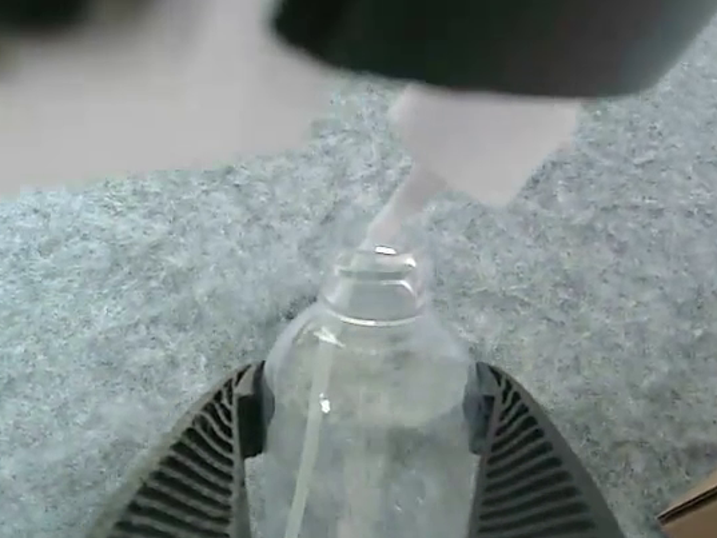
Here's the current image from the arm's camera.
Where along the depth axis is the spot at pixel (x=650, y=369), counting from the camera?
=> I'd estimate 8.7 in.
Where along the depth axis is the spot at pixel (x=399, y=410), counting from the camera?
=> I'd estimate 4.6 in.
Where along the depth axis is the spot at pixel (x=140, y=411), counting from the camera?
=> I'd estimate 8.3 in.
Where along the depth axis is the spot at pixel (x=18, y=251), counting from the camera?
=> I'd estimate 9.6 in.
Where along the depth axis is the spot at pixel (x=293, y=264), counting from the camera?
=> I'd estimate 9.6 in.
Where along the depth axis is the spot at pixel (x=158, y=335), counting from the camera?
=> I'd estimate 8.9 in.
